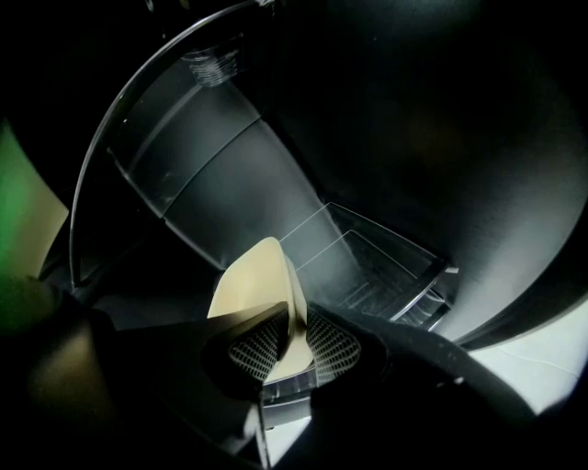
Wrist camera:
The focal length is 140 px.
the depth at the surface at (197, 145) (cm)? 18.3
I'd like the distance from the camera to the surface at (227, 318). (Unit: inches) 2.7
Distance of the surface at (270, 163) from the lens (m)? 0.223
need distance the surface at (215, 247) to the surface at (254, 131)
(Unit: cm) 23.9
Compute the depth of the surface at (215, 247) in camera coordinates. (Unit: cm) 27.7
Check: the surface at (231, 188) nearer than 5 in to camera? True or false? False.
